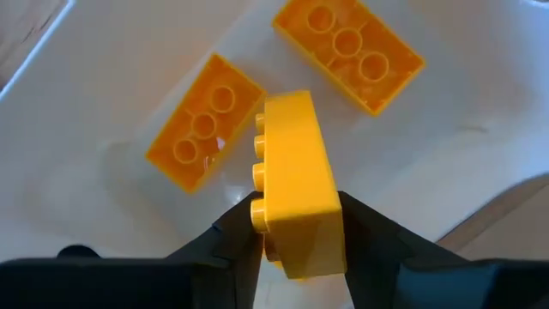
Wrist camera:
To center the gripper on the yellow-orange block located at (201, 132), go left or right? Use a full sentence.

To center on the yellow-orange block located at (201, 132), the arm must translate left.

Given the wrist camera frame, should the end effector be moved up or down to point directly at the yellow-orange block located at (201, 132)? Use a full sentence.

The gripper, to aim squarely at the yellow-orange block located at (201, 132), must move in the image up.

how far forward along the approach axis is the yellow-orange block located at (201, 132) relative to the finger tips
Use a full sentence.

In the gripper's forward direction, the gap from the tips to the yellow-orange block located at (201, 132) measures 4.2 cm.

